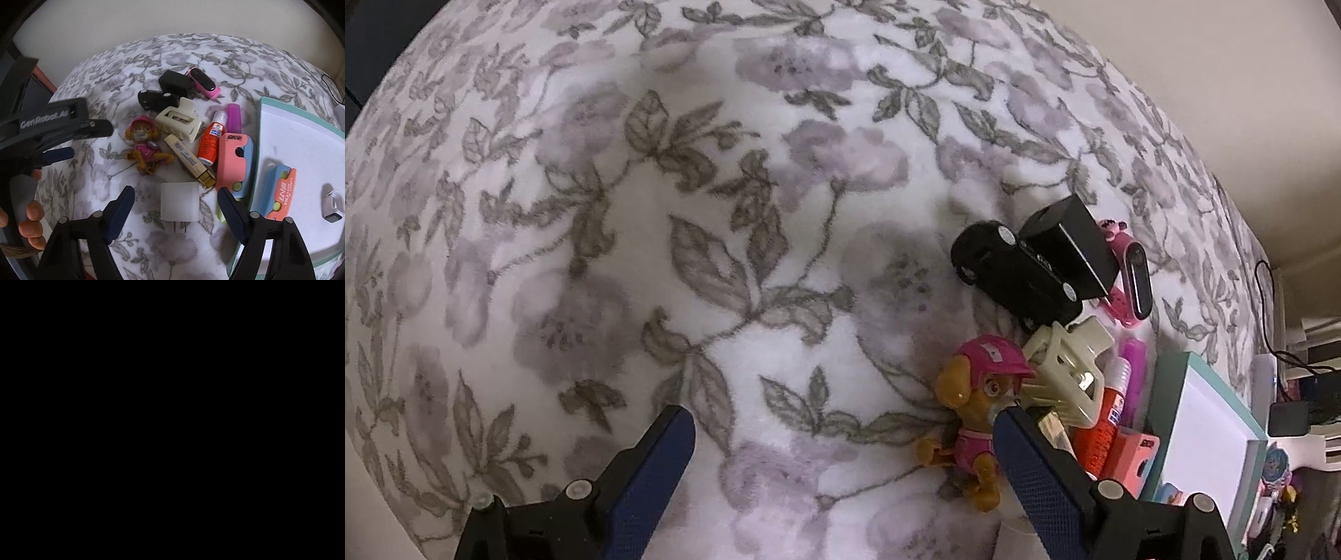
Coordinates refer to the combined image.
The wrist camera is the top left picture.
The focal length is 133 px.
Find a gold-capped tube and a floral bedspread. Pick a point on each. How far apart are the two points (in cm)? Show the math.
Gold-capped tube: pixel (190, 160), depth ≈ 14.9 cm
Floral bedspread: pixel (237, 65), depth ≈ 21.0 cm
Offset across the image ≈ 22.3 cm
Depth offset = 21.0 − 14.9 = 6.1 cm
Total distance = √(offset across the image² + depth offset²) = √(22.3² + 6.1²) = 23.1 cm
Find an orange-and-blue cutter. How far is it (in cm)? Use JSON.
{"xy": [280, 191], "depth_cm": 10.7}
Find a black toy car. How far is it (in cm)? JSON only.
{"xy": [157, 99], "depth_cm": 18.3}
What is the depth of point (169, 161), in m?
0.159
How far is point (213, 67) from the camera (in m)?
0.219
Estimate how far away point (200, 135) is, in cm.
17.8
